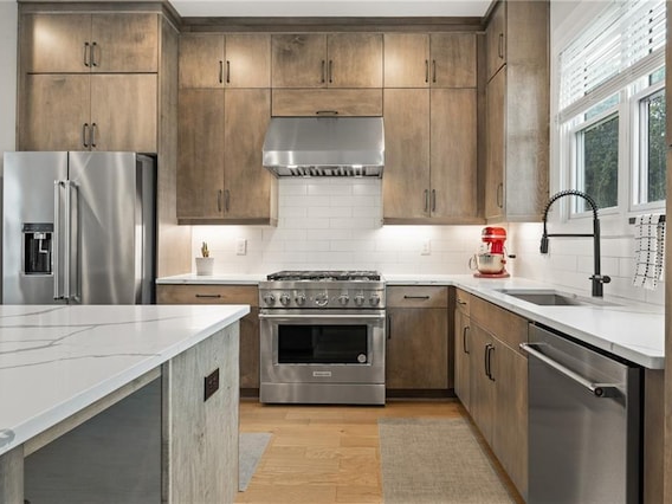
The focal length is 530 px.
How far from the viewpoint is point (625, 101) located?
8.53ft

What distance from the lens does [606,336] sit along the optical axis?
4.70 ft

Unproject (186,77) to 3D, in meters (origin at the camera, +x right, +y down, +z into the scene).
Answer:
(-1.15, -1.34, 4.05)

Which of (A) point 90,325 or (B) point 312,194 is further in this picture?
(B) point 312,194

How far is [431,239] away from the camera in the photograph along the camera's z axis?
4334 mm

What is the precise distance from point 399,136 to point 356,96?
1.46 ft

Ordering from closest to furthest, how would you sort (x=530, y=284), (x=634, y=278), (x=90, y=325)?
(x=90, y=325)
(x=634, y=278)
(x=530, y=284)

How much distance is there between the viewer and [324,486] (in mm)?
2485

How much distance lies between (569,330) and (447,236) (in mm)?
2746

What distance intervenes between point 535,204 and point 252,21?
8.14 ft

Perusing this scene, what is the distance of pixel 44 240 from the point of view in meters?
3.50

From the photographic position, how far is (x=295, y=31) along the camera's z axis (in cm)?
400

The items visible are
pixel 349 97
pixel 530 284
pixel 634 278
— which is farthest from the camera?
pixel 349 97

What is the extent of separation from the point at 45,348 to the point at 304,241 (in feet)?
10.7

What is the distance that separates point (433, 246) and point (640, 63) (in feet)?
7.14

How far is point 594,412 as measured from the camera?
1488 millimetres

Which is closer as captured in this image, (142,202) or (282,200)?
(142,202)

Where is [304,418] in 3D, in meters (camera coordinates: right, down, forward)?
(-0.21, 1.09, 3.45)

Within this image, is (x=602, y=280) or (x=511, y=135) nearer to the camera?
(x=602, y=280)

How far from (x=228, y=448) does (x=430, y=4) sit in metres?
3.29

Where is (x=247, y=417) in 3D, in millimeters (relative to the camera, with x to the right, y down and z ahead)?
(-581, 1087, 3462)

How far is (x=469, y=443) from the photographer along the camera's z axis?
9.82ft

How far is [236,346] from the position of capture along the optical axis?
6.29ft
